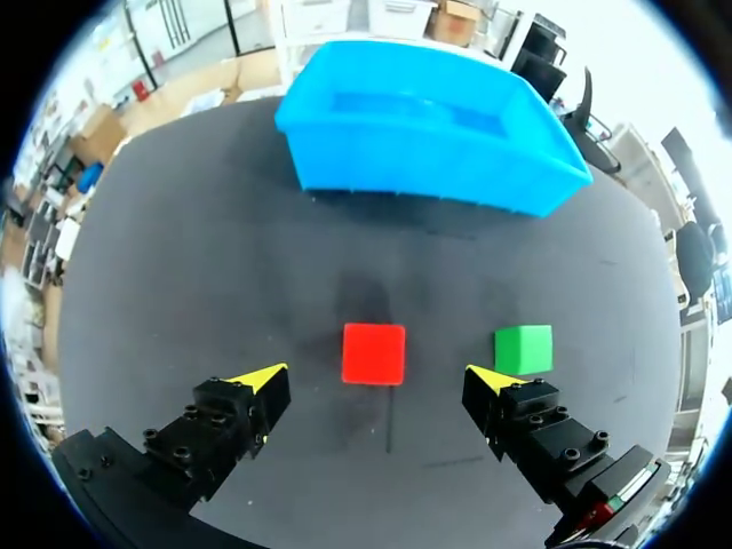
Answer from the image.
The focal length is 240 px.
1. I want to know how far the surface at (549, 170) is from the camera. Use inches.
4.9
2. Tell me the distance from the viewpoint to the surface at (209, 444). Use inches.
1.6
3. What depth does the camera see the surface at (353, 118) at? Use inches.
4.2
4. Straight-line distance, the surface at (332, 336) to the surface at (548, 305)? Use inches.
6.7
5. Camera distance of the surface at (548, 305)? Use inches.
6.3
